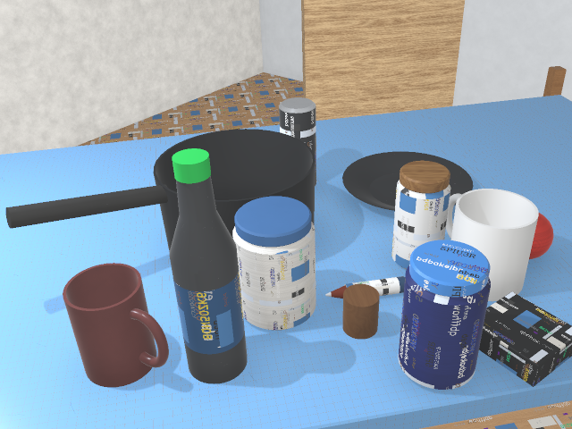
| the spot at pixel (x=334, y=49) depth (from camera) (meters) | 2.860 |
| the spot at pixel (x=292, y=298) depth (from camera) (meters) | 0.608 |
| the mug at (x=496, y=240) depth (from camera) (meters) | 0.620 |
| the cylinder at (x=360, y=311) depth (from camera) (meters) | 0.598 |
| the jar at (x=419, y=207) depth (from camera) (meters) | 0.660 |
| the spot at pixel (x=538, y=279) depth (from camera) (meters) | 0.693 |
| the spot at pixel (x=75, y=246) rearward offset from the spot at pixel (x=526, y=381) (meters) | 0.230 |
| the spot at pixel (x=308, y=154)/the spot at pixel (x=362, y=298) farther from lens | spot at pixel (x=308, y=154) |
